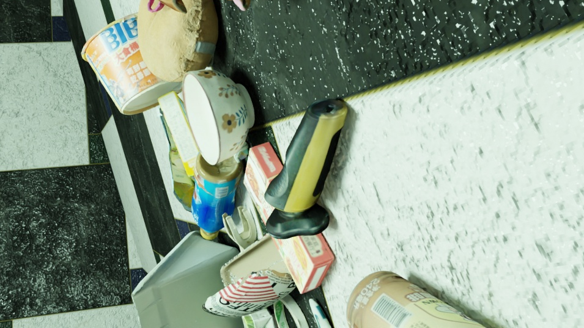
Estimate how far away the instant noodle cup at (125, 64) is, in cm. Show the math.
Edges: (103, 28), (156, 105)
True size ≈ 14.5 cm
Size in the image = √((156 − 103)² + (105 − 28)²) = 93 px
Focal length ≈ 560 px
Distance = focal length × true size / size in the image = 560 × 14.5 / 93 = 87.3 cm
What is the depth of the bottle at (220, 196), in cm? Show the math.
Edges: (219, 162), (213, 239)
True size ≈ 11.2 cm
Size in the image = √((219 − 213)² + (239 − 162)²) = 77 px
Distance = focal length × true size / size in the image = 560 × 11.2 / 77 = 81.5 cm
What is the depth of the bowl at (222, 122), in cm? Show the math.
Edges: (213, 70), (213, 165)
True size ≈ 11.3 cm
Size in the image = 165 − 70 = 95 px
Distance = focal length × true size / size in the image = 560 × 11.3 / 95 = 66.6 cm
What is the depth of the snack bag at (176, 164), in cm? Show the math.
Edges: (162, 111), (179, 202)
True size ≈ 15.3 cm
Size in the image = √((179 − 162)² + (202 − 111)²) = 93 px
Distance = focal length × true size / size in the image = 560 × 15.3 / 93 = 92.1 cm
